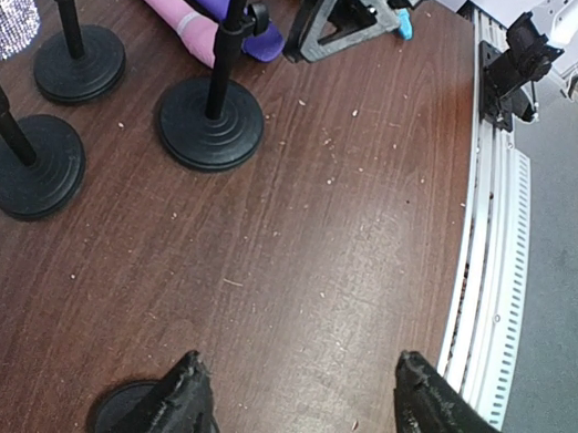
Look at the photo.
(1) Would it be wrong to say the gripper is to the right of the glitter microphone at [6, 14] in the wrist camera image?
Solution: No
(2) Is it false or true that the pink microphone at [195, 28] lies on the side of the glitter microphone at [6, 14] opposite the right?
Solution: False
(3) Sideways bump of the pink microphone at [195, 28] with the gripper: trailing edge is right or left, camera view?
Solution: Right
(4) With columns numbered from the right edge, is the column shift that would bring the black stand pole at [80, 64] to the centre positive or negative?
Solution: Negative
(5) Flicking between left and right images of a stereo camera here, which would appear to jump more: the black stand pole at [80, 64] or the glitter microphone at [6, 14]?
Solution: The glitter microphone
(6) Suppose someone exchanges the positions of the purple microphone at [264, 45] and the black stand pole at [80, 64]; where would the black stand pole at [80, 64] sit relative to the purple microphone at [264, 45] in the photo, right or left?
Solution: Right
